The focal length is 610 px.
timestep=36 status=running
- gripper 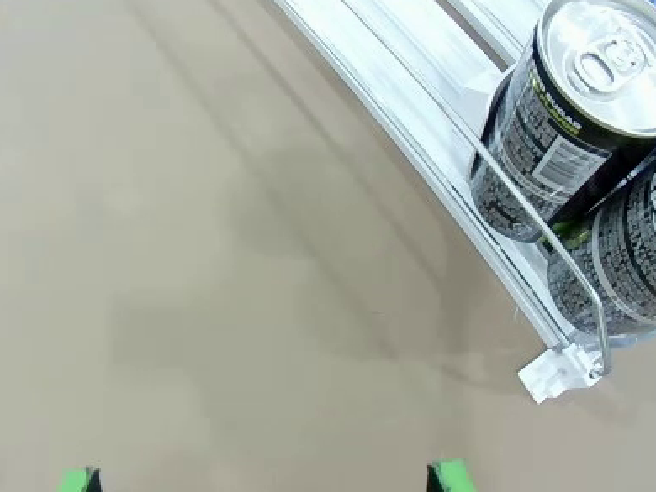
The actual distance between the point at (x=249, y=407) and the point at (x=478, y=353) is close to 10.4 cm.
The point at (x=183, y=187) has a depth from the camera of 28.2 cm.
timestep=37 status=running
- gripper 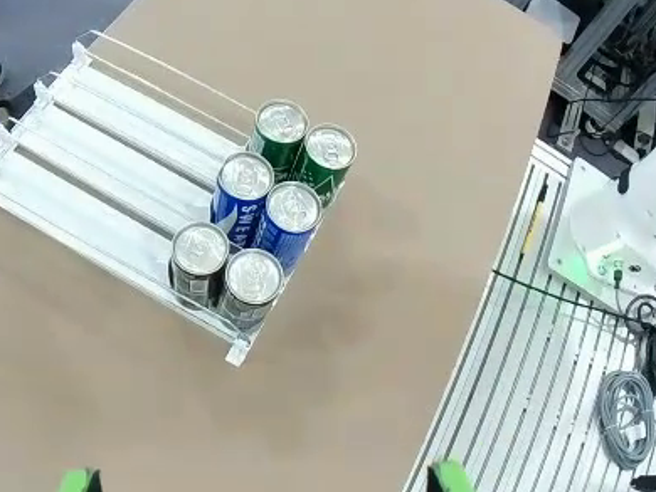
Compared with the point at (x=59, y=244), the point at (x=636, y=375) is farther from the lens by 27.0 cm.
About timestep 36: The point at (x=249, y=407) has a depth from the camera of 25.7 cm.
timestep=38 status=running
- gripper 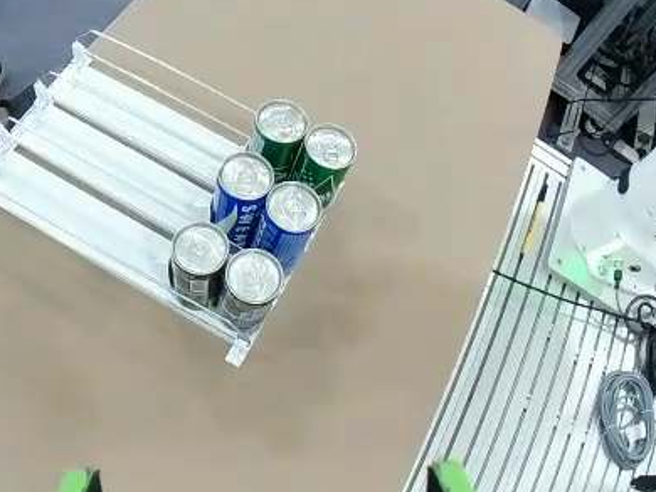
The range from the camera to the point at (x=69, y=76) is 69.8 cm.
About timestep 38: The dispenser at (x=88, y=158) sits 66.3 cm from the camera.
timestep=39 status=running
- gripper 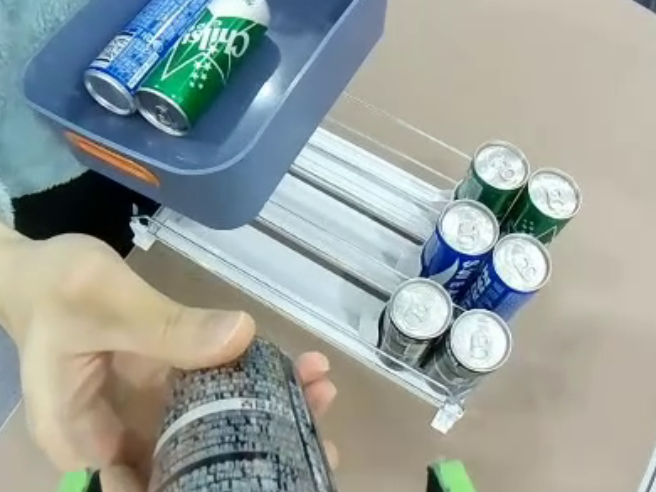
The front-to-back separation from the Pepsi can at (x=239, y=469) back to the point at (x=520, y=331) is 47.0 cm.
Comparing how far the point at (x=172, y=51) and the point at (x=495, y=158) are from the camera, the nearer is the point at (x=172, y=51).
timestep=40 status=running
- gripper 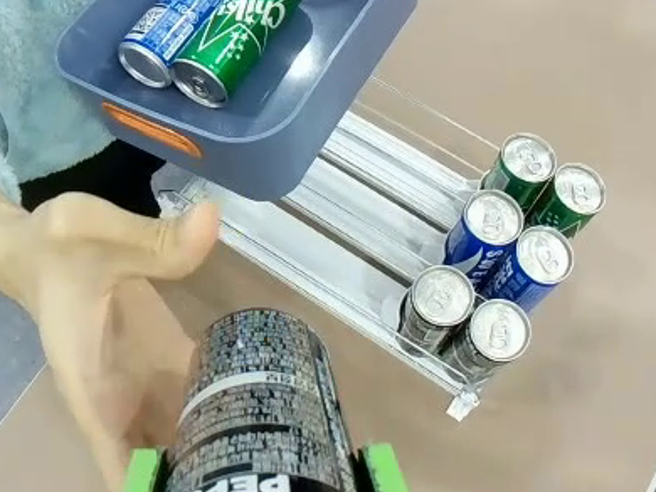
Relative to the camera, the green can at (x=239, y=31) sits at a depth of 43.6 cm.
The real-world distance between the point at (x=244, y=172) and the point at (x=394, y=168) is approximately 30.2 cm.
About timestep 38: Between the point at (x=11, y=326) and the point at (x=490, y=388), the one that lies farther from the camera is the point at (x=490, y=388).
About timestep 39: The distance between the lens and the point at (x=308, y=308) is 60.2 cm.
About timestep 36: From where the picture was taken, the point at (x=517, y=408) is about 25.4 cm away.
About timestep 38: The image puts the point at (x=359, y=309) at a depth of 68.3 cm.
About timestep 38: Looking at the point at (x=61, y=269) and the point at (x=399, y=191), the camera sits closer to the point at (x=61, y=269).
